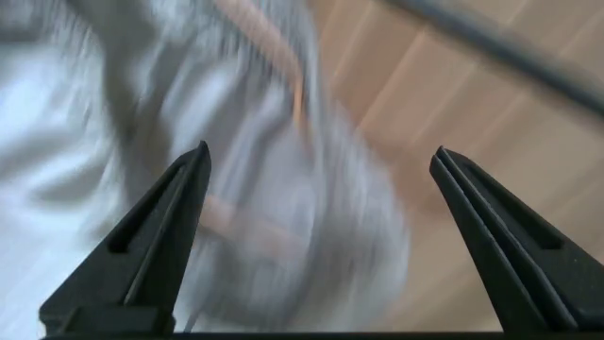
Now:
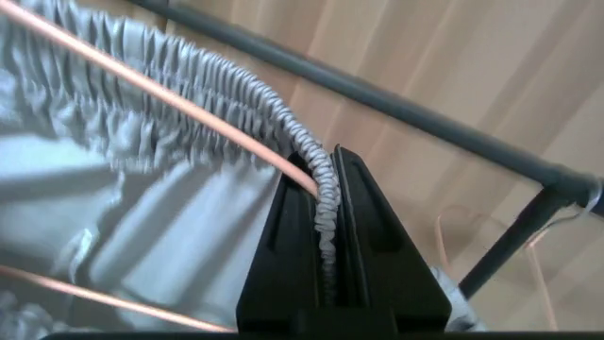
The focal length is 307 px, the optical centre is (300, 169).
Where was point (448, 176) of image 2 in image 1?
[566, 186]
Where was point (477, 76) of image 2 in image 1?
out of view
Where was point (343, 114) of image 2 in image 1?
[459, 95]
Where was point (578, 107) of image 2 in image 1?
out of view
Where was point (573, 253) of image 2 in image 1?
out of view
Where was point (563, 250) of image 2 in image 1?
out of view
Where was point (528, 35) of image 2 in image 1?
out of view
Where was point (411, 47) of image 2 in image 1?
[574, 25]
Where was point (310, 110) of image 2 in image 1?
[422, 84]
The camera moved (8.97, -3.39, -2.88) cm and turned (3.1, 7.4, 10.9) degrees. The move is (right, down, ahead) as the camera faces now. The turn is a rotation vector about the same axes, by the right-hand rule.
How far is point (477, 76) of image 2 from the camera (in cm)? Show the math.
Match in image 1: out of view, so can't triangulate
Estimated depth ≈ 47.9 cm
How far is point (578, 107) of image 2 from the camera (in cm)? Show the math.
Match in image 1: out of view, so can't triangulate
Estimated depth ≈ 48.5 cm
